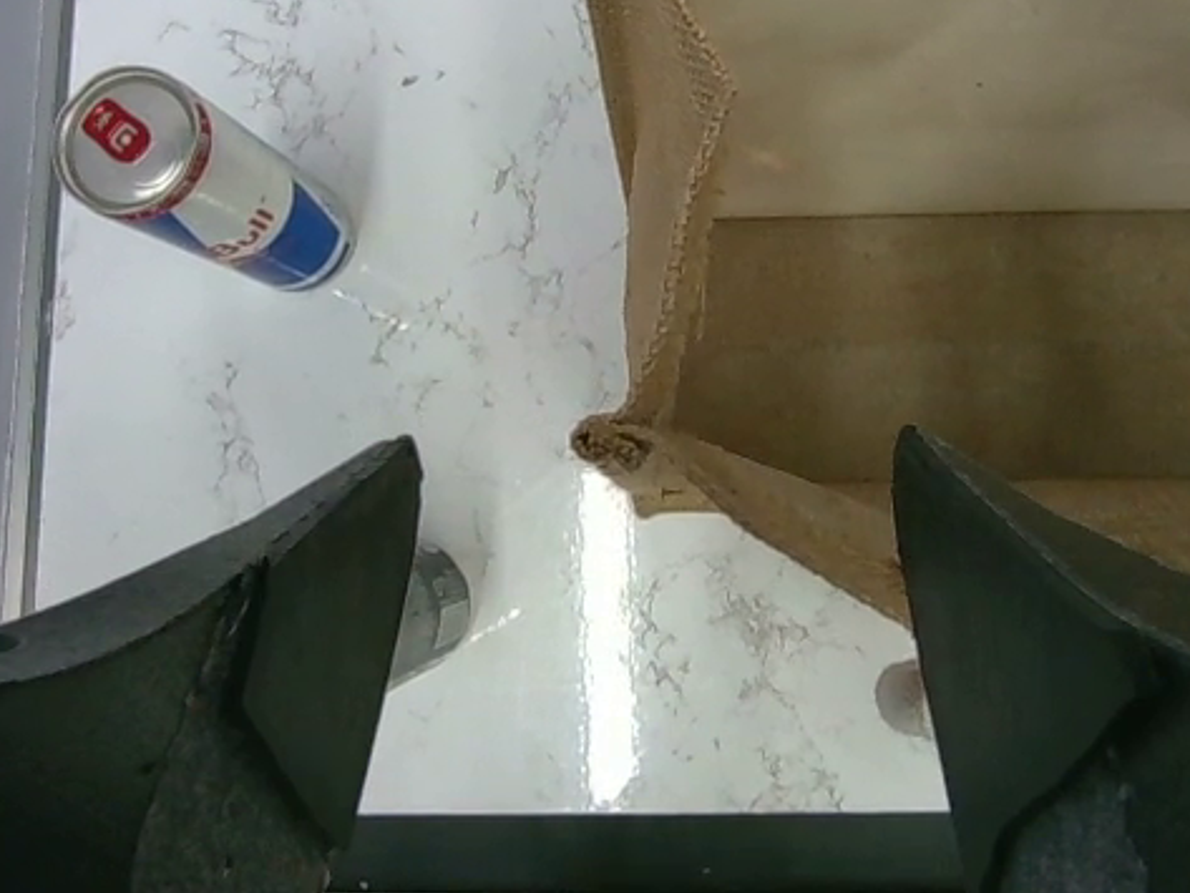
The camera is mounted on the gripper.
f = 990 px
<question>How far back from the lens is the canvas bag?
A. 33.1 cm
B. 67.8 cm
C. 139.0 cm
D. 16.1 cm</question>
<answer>A</answer>
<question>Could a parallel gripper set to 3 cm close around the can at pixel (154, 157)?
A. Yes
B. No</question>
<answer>B</answer>
